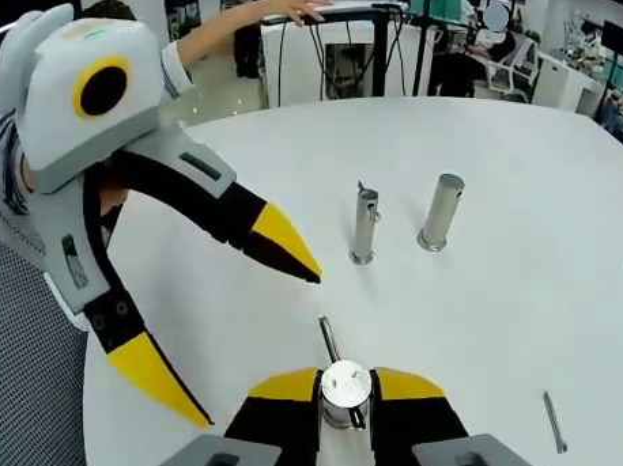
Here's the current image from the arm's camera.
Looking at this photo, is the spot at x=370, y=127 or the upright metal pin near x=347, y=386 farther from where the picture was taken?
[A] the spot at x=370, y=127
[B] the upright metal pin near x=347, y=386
[A]
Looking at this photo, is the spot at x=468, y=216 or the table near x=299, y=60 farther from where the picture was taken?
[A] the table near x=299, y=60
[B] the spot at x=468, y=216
[A]
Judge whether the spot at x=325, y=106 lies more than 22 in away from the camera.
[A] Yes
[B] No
[B]
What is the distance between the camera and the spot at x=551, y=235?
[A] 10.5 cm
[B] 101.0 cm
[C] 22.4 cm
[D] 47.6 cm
[C]
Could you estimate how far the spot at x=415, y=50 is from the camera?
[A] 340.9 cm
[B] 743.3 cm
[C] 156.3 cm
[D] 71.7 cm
[C]
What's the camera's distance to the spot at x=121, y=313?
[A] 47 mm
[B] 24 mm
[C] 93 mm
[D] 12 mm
[C]
